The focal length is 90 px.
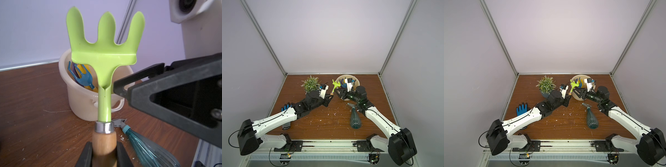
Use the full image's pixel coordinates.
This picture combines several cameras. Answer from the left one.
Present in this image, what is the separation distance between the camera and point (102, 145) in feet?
0.238

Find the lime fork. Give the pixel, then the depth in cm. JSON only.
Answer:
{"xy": [104, 58], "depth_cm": 10.3}

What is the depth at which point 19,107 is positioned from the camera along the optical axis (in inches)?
11.22

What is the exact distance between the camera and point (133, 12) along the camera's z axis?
2.202 feet

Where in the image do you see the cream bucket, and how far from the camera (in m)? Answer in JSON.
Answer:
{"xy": [82, 107], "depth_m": 0.264}

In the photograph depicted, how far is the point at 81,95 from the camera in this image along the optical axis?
0.221m

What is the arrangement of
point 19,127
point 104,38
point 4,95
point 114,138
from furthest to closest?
1. point 4,95
2. point 19,127
3. point 104,38
4. point 114,138

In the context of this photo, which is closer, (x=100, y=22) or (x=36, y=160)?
(x=100, y=22)

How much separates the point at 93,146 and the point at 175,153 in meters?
0.458

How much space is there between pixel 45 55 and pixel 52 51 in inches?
1.53

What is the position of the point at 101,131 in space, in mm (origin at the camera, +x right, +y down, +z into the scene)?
(-8, 38, 76)

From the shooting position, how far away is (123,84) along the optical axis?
131 mm

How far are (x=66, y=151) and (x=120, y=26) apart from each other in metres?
0.773

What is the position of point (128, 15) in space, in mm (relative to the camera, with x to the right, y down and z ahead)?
(115, -433, 683)

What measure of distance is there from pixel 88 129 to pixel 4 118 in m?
0.259

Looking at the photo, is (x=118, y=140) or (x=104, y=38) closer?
(x=104, y=38)

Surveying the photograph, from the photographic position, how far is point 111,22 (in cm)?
9.4

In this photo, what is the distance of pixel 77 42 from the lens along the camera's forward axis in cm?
9.8

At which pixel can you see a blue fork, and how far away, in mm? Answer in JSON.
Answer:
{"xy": [84, 79], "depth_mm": 321}

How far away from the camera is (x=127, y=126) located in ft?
1.140
